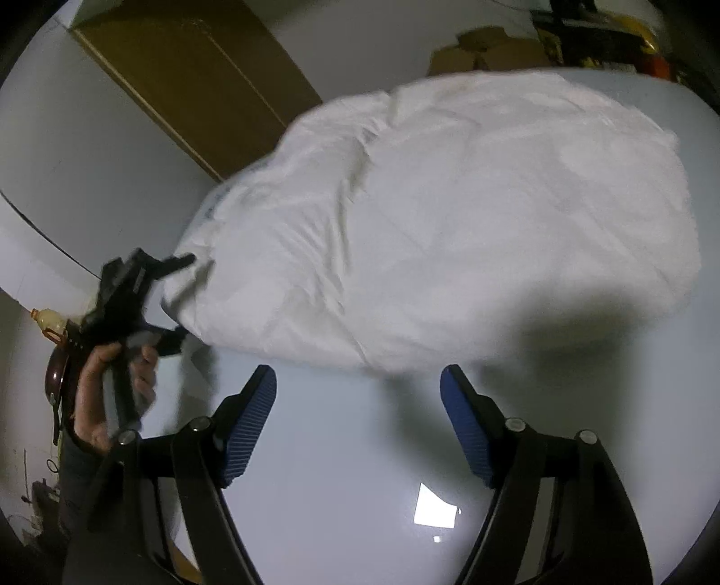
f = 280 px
The distance between the lens and the spot at pixel (319, 384) is 18 centimeters.
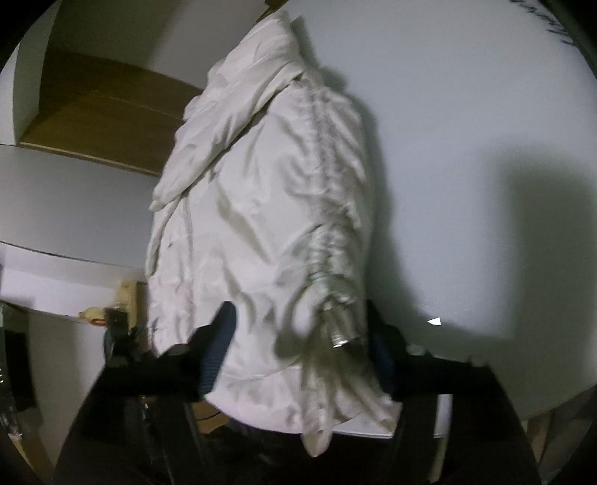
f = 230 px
The distance between the lens and the spot at pixel (443, 282) is 11 centimeters.
